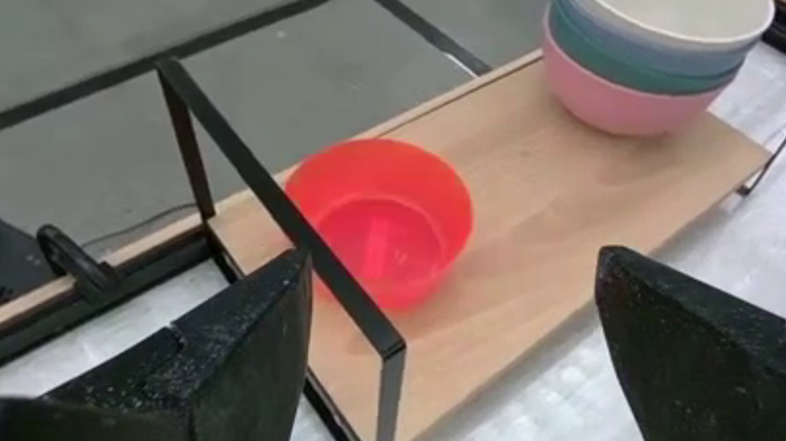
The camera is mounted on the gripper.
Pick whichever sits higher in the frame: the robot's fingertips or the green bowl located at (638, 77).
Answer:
The green bowl located at (638, 77).
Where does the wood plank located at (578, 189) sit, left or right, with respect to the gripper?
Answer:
Right.
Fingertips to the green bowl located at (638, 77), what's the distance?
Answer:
Approximately 365 millimetres.
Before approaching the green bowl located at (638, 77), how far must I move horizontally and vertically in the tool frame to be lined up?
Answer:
154 millimetres right and 33 millimetres down.
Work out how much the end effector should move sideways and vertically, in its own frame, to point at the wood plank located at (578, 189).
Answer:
123 millimetres right and 120 millimetres down.
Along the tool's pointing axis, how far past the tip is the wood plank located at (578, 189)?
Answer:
Approximately 338 millimetres.
